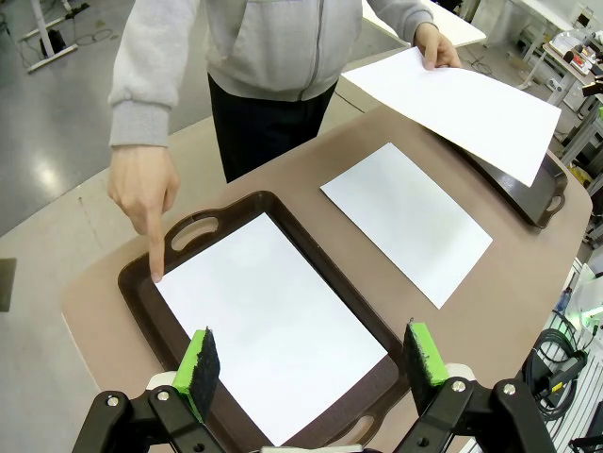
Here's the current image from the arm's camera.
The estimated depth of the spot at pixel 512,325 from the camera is 52.2 centimetres.
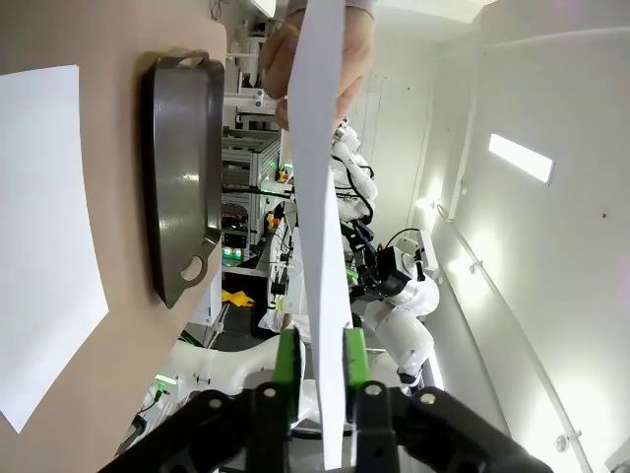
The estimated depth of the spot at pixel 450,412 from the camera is 8.7 centimetres.
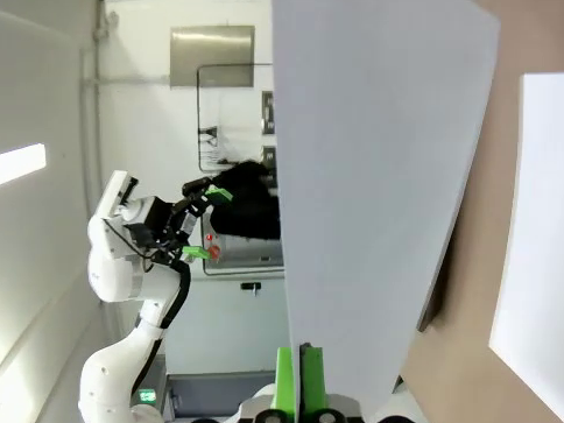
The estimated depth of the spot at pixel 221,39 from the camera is 375.0 centimetres.
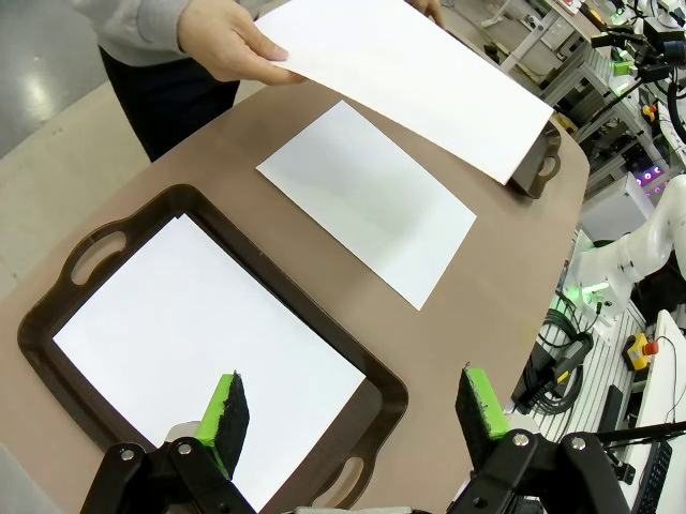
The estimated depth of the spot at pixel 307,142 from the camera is 54.9 centimetres.
